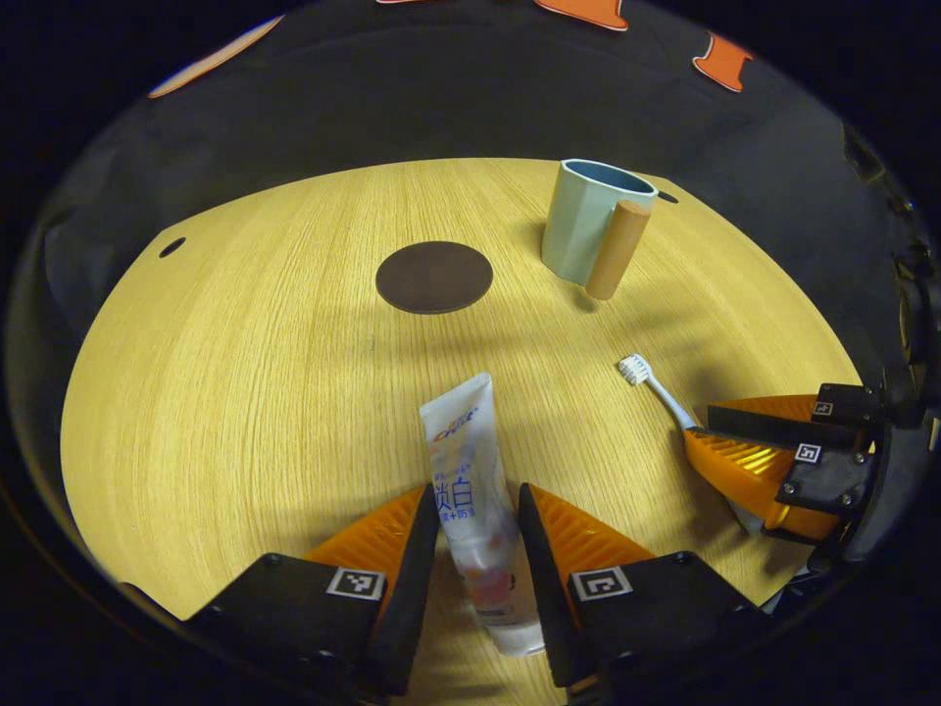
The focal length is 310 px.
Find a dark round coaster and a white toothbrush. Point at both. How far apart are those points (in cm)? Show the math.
Dark round coaster: pixel (434, 276), depth ≈ 21.3 cm
White toothbrush: pixel (635, 371), depth ≈ 17.1 cm
Difference across the image ≈ 14.6 cm
Depth difference = 21.3 - 17.1 = 4.2 cm
Straight-line distance = √(difference across the image² + depth difference²) = √(14.6² + 4.2²) = 15.2 cm
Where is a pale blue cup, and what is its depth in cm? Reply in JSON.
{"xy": [596, 184], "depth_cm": 14.8}
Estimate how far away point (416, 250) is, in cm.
23.0
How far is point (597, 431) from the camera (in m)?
0.156
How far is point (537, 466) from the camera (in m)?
0.146
